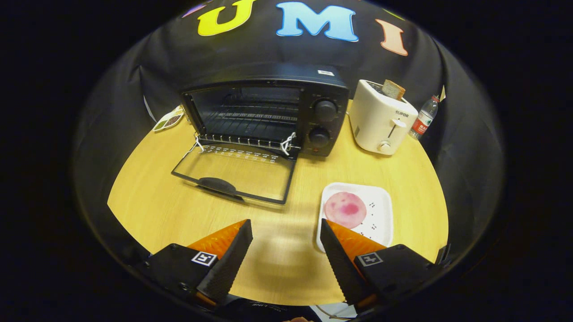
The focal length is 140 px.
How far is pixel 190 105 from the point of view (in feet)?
0.755

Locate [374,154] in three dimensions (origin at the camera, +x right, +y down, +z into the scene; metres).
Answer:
(0.230, -0.029, 0.347)

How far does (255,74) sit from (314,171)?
24.8 centimetres

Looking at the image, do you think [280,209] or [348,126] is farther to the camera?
[348,126]

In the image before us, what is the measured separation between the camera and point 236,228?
0.383 ft

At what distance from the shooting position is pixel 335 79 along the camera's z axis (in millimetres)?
187

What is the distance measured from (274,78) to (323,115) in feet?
0.325

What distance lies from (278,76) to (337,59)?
0.487 m

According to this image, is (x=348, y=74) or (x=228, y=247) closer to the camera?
(x=228, y=247)

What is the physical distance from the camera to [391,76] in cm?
42.5

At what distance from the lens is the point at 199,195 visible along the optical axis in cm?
25.9

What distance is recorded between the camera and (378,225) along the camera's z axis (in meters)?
0.218

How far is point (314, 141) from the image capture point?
25.5 centimetres

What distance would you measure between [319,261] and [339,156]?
0.879 ft

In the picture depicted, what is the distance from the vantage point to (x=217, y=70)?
0.479 metres

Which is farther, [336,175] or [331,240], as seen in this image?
[336,175]

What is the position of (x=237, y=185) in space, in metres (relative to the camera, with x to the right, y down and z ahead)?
(-0.108, 0.053, 0.279)
